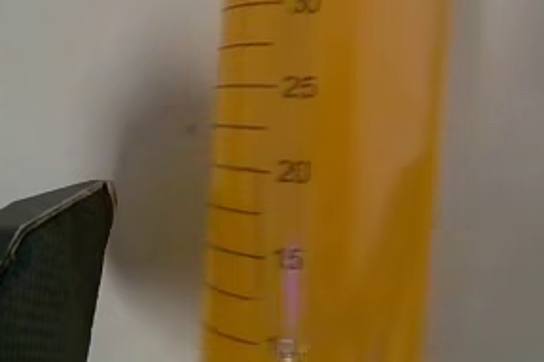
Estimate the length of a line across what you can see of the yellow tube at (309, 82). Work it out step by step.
Physical span ≈ 2.9 cm
Endpoints: (218, 76), (442, 91)
Span in pixels = √((442 − 218)² + (91 − 76)²) = 225 px
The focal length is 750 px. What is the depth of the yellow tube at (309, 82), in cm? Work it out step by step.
Depth = focal length × physical span ÷ span in pixels = 750 × 2.9 ÷ 225 = 9.7 cm
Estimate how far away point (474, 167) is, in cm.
10.6
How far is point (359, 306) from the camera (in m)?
0.090
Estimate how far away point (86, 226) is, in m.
0.090
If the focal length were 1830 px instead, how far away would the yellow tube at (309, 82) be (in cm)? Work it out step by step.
Depth = focal length × physical span ÷ span in pixels = 1830 × 2.9 ÷ 225 = 23.6 cm
